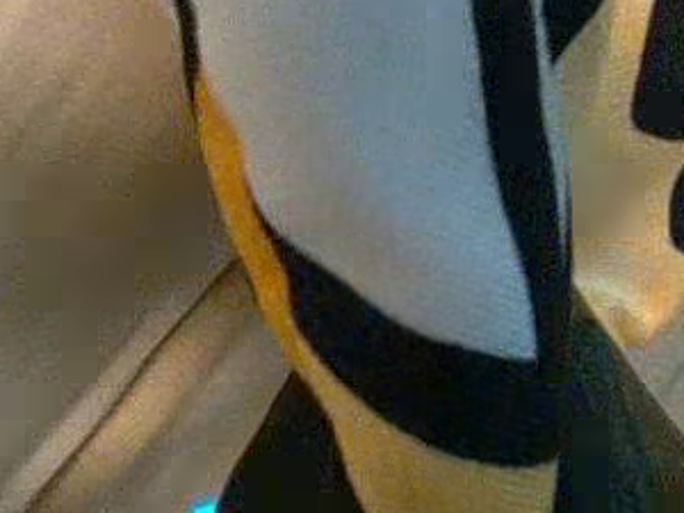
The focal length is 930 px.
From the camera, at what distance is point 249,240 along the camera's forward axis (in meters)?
0.06

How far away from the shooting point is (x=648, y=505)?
0.06 metres

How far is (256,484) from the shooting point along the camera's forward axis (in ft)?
0.22

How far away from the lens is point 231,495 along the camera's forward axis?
6.9 cm

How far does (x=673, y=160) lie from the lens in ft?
0.31

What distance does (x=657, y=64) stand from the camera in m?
0.08

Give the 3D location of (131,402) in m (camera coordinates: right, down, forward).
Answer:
(-0.023, 0.016, 0.105)

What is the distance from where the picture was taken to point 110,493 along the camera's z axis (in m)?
0.11

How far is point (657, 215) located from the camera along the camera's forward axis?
0.317ft

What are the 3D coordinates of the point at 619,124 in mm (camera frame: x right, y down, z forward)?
(27, -13, 90)

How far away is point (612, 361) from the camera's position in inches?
3.01
